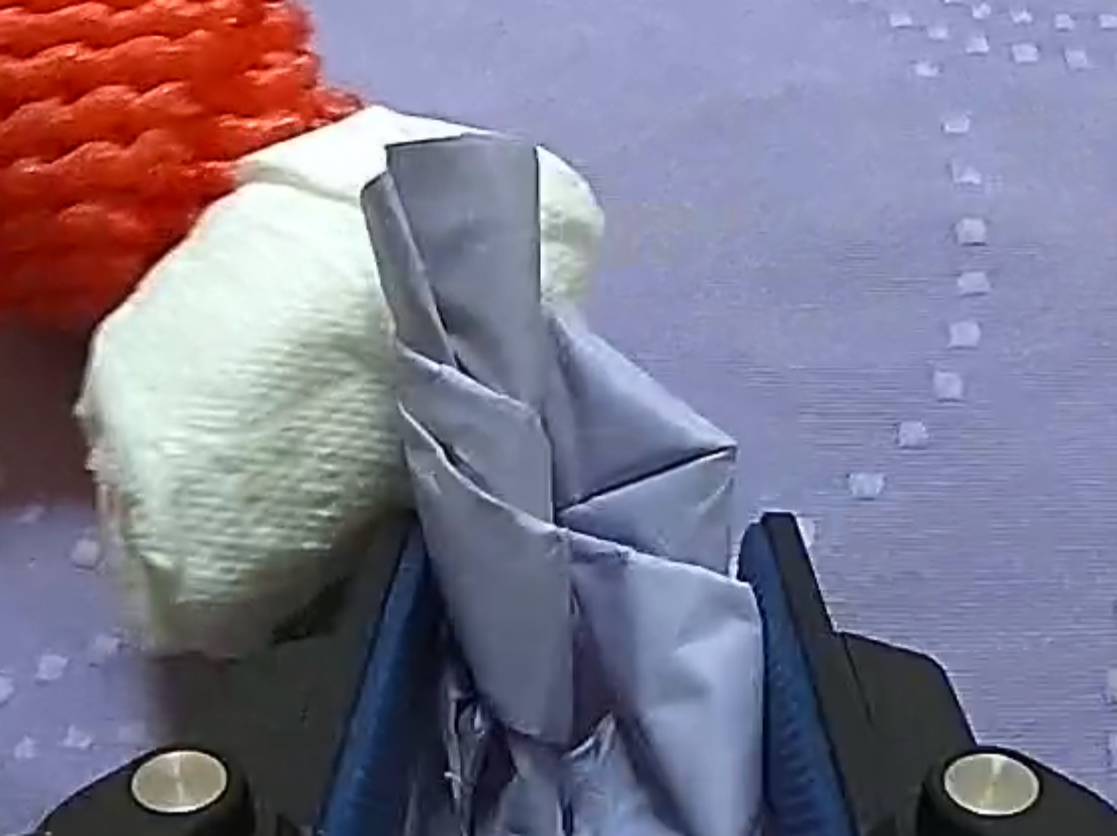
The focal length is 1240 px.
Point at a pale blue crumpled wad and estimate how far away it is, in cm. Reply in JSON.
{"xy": [607, 677], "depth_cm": 10.0}
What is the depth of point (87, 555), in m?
0.14
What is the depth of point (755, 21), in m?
0.19
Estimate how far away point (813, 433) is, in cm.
13.9
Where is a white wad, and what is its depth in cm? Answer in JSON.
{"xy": [271, 421], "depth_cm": 11.1}
